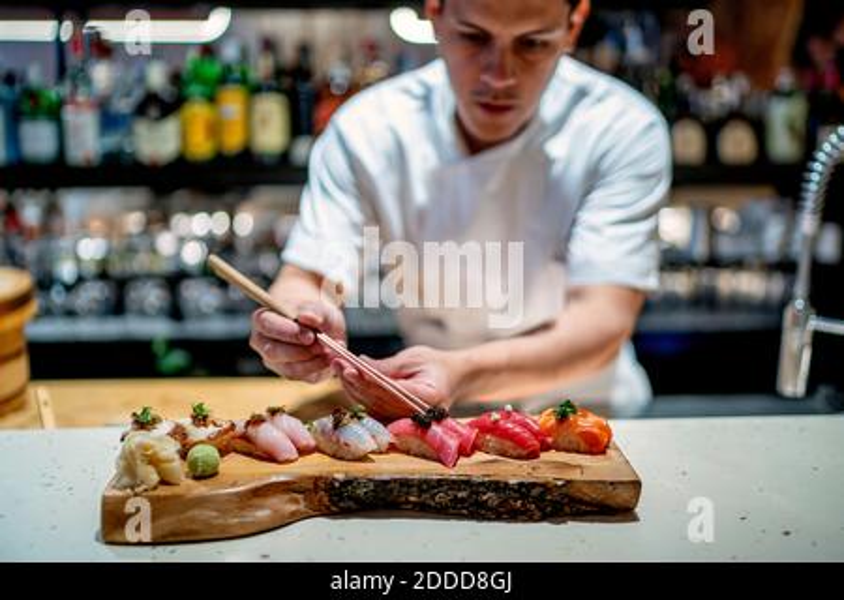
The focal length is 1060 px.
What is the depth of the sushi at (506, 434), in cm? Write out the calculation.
Opposite edges: (468, 424), (542, 434)
Actual size ≈ 11.0 cm
Size in pixels = sqrt((542 - 468)^2 + (434 - 424)^2) = 75 px
Depth = focal length * actual size / size in pixels = 1060 * 11.0 / 75 = 155.5 cm
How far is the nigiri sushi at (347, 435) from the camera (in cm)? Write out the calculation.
Opposite edges: (312, 435), (371, 435)
Actual size ≈ 8.7 cm
Size in pixels = 371 - 312 = 59 px
Depth = focal length * actual size / size in pixels = 1060 * 8.7 / 59 = 156.3 cm
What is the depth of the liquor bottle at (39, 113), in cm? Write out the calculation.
Opposite edges: (35, 61), (39, 163)
Actual size ≈ 32.8 cm
Size in pixels = sqrt((39 - 35)^2 + (163 - 61)^2) = 102 px
Depth = focal length * actual size / size in pixels = 1060 * 32.8 / 102 = 340.9 cm
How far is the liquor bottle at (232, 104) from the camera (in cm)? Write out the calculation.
Opposite edges: (232, 37), (232, 156)
Actual size ≈ 38.0 cm
Size in pixels = 156 - 37 = 119 px
Depth = focal length * actual size / size in pixels = 1060 * 38.0 / 119 = 338.5 cm
